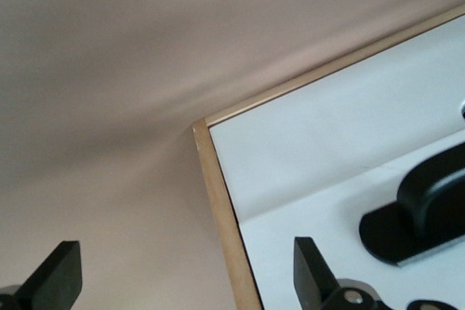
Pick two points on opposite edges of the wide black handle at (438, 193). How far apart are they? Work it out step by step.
True span ≈ 3.8 cm
Edge pixels: (424, 161), (457, 238)
Apparent span = √((457 − 424)² + (238 − 161)²) = 84 px
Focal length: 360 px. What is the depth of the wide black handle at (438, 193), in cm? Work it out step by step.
Depth = focal length × true span ÷ apparent span = 360 × 3.8 ÷ 84 = 16.3 cm
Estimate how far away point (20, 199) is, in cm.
29.8
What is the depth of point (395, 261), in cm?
16.7
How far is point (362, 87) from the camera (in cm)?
26.5
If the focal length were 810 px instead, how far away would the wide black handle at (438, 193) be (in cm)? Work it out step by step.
Depth = focal length × true span ÷ apparent span = 810 × 3.8 ÷ 84 = 36.6 cm
